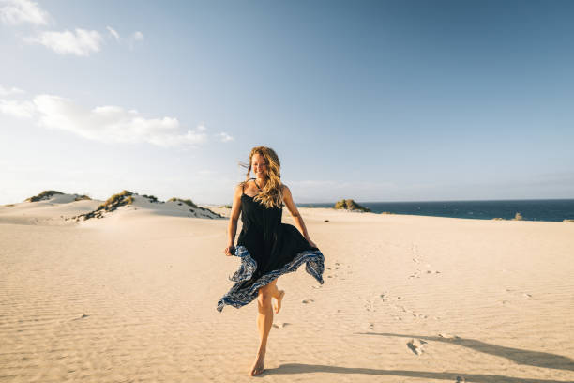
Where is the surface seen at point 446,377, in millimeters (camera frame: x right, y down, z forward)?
(1839, 2141, 2871)

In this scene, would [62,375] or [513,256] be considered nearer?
[62,375]

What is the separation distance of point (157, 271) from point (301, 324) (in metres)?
5.60

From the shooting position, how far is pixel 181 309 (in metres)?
5.05

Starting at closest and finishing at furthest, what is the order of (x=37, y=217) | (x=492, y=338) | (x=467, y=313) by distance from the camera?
(x=492, y=338) → (x=467, y=313) → (x=37, y=217)

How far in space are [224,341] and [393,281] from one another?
4.73 meters

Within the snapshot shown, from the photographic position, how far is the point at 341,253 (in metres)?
9.89

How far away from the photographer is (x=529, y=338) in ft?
12.1

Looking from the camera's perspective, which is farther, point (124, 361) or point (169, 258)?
point (169, 258)

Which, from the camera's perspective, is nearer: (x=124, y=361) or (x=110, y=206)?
(x=124, y=361)

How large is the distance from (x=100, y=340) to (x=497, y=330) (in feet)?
19.9

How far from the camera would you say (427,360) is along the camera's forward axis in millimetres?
3176

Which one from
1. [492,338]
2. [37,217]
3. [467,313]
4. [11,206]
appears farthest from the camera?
[11,206]

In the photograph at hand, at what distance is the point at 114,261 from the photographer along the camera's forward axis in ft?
29.1

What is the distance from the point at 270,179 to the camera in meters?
3.09

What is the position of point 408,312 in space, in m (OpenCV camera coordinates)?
(2.31, 2.29, 4.74)

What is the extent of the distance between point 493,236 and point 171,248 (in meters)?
15.3

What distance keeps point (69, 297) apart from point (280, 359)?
518 cm

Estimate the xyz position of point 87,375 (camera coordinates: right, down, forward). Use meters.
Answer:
(-2.31, 2.13, 2.90)

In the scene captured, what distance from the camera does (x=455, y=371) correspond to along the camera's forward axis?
2.97 m

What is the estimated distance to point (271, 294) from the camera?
10.0ft

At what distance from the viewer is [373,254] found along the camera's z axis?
952 centimetres

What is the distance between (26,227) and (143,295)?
15.8 metres
